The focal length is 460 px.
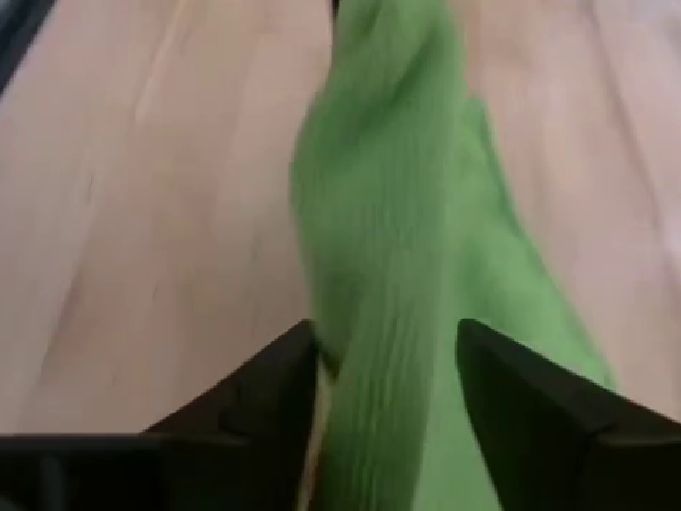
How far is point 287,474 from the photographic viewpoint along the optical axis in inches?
3.24

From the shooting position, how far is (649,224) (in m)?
0.24

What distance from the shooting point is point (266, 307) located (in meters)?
0.18

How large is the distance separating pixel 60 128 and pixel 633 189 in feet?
0.96

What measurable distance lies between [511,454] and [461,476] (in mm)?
92

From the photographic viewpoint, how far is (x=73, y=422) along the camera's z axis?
0.15 metres

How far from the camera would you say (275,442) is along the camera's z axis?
7.3 cm

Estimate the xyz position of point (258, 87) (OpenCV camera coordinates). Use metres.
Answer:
(-0.042, -0.087, 0.239)

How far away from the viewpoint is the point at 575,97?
28.2 cm

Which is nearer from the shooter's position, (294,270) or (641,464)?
(641,464)

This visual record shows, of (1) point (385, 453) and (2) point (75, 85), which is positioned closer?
(1) point (385, 453)

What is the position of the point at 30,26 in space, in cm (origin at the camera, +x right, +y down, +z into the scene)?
(-15.5, -11.4, 23.2)

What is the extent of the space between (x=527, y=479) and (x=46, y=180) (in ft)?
0.68

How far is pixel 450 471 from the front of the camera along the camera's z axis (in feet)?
0.54

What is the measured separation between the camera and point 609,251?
0.754ft

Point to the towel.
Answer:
[383,354]

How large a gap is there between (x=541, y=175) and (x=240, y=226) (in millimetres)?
161

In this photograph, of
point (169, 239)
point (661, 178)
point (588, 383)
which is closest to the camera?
point (588, 383)
